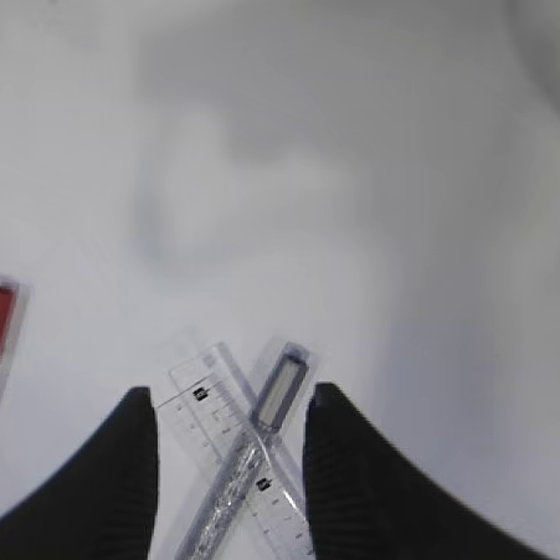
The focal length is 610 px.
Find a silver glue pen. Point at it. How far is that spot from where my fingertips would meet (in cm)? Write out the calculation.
Where the fingertips would meet: at (229, 402), depth ~ 12.1 cm
Silver glue pen: at (236, 477), depth ~ 26.0 cm
Ahead = object depth - fingertip depth = 26.0 - 12.1 = 13.9 cm
Right of the fingertips ~ 0.2 cm
Down from the fingertips ~ 6.1 cm
Distance = sqrt(ahead**2 + right**2 + down**2) = sqrt(13.9**2 + 0.2**2 + 6.1**2) = 15.2 cm
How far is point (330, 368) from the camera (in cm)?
26.3
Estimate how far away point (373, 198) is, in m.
0.251
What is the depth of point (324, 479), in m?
0.101
